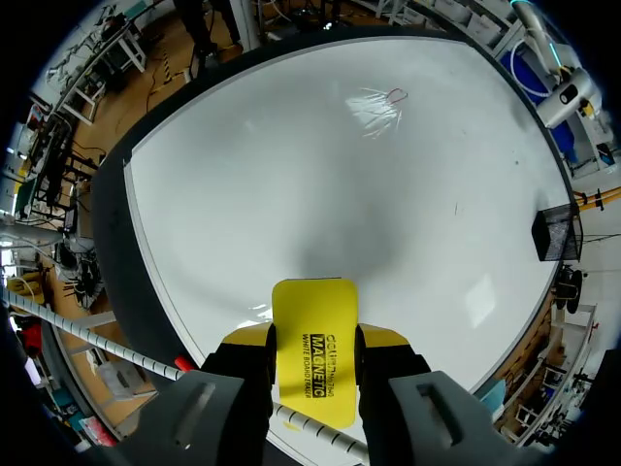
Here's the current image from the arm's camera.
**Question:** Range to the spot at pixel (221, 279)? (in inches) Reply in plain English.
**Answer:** The spot at pixel (221, 279) is at a depth of 7.2 inches.

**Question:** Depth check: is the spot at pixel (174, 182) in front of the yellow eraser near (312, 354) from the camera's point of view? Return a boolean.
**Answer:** False

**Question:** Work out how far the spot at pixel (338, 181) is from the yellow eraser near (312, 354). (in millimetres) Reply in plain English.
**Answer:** The spot at pixel (338, 181) and the yellow eraser near (312, 354) are 155 millimetres apart.

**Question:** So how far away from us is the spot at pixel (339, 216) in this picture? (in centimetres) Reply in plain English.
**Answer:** Relative to the camera, the spot at pixel (339, 216) sits at a depth of 19.1 centimetres.

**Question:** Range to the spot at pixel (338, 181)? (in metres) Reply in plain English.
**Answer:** Relative to the camera, the spot at pixel (338, 181) sits at a depth of 0.194 metres.

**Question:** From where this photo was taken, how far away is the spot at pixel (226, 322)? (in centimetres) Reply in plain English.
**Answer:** The depth of the spot at pixel (226, 322) is 17.8 centimetres.

